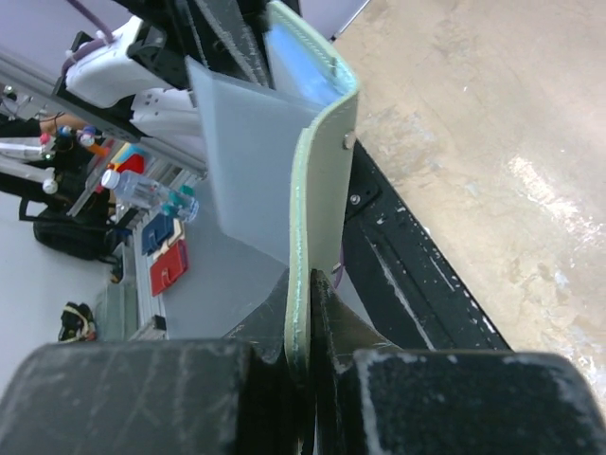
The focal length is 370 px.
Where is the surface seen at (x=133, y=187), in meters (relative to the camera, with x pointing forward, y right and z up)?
(0.668, -0.318, 0.083)

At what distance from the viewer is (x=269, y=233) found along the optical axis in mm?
159

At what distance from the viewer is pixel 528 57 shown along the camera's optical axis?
41.4cm

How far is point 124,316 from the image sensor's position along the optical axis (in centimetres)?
232.5

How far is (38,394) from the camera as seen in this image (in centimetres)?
3.1

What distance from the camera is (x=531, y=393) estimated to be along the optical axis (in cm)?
3.1

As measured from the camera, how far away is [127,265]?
2.598 m

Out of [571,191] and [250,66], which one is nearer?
[250,66]

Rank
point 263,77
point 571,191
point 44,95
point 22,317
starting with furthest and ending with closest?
point 22,317
point 44,95
point 571,191
point 263,77

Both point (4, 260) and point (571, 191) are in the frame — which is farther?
point (4, 260)

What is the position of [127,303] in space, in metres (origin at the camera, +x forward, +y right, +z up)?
(2.375, -1.175, -0.452)

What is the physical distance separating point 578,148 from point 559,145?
0.055ft

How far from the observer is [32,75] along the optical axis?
0.568 meters

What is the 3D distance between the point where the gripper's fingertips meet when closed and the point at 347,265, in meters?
0.341

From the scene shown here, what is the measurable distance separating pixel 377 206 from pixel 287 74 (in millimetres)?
361

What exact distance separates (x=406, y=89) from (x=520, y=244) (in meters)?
0.269

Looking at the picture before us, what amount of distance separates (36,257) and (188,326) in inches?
95.06

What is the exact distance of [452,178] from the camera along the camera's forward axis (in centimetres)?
43.4

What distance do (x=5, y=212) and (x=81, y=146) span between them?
1727mm

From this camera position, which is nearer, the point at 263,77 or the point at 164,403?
the point at 164,403

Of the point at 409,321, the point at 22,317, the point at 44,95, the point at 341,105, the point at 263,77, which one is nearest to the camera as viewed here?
the point at 341,105

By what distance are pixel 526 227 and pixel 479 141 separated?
0.118m

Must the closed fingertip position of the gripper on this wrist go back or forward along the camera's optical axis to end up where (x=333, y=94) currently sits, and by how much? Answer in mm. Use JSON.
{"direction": "back", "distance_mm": 31}

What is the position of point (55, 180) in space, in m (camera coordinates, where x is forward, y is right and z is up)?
(1.378, -0.954, 0.197)

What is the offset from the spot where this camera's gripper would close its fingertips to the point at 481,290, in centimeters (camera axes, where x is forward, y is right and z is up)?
(22.7, 17.5, -4.0)

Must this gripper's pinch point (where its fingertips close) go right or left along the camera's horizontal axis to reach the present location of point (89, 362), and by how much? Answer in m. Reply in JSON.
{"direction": "left", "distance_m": 0.018}

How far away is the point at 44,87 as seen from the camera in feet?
1.904
